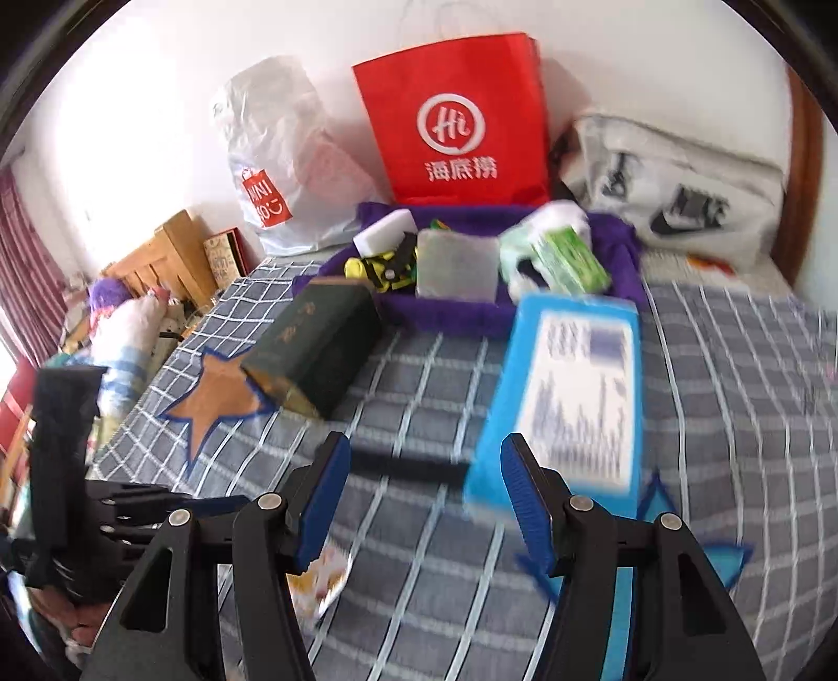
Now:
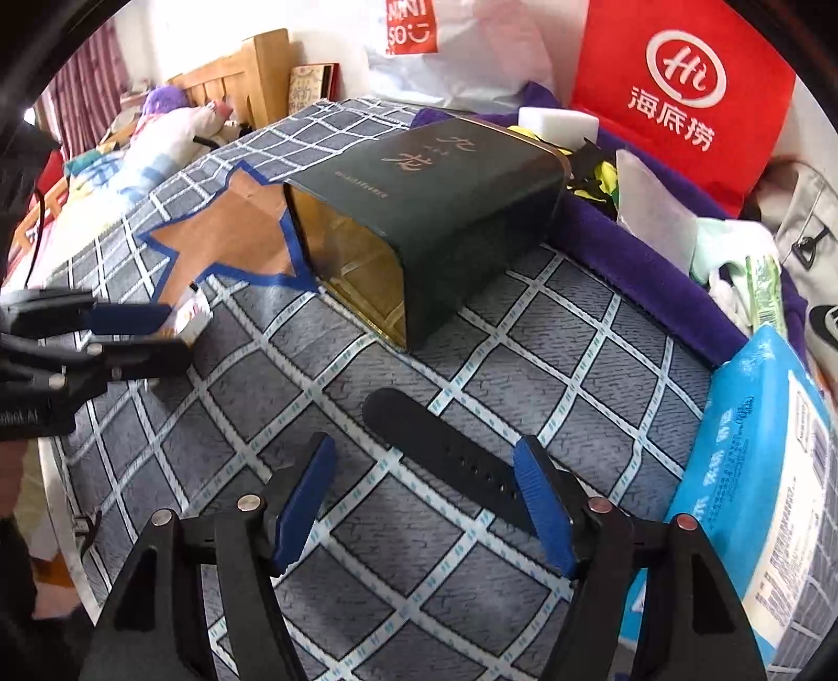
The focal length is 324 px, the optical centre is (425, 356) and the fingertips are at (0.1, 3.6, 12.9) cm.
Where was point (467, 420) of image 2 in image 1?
[362, 439]
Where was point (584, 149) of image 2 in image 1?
[404, 241]
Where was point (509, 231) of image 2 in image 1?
[350, 342]
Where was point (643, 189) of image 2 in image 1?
[442, 251]
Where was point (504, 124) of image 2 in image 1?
[341, 265]
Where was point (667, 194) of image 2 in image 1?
[467, 238]
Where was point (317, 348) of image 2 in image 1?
[287, 436]
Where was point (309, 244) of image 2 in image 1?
[264, 389]
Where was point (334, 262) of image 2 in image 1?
[282, 392]
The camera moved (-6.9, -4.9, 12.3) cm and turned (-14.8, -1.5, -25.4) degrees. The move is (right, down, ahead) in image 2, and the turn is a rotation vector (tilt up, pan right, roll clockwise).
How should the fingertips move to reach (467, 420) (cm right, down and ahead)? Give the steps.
Match in image 1: (362, 439)
Lens distortion: small
Corrected for the turn = (362, 439) rotated by (14.8, 1.5, 25.4) degrees = (361, 324)
Parallax in x = 361 - 467 = -106 px
Pixels from centre = 361 - 425 = -64 px
Depth = (focal length * move right - pixels from centre * move ahead) / parallax = (324 * (-6.9) - (-64) * 12.3) / (-106) = (-2235.6 - (-787.2)) / (-106) = -1448.4 / (-106) = 13.7 cm
Right of the camera = (x - centre x) * depth / focal length = (467 - 425) * 13.7 / 324 = 1.8 cm
Down from the camera = (y - centre y) * depth / focal length = (420 - 356) * 13.7 / 324 = 2.7 cm
Offset = (right, down, depth) - fingertips = (1.8, 2.7, 13.7) - (0.1, 3.6, 12.9) = (1.7, -0.9, 0.8) cm
Would closing now pinch that exact spot? maybe
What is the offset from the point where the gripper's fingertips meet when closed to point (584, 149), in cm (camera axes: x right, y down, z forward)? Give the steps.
Match in image 1: (404, 241)
Lens distortion: too large to triangulate
Depth ~ 20.7 cm
Right of the camera ~ 13.4 cm
Down from the camera ~ -17.5 cm
Offset = (right, down, depth) - fingertips = (13.4, -17.5, 20.7) - (0.1, 3.6, 12.9) = (13.3, -21.1, 7.8) cm
Would closing now pinch that exact spot? no
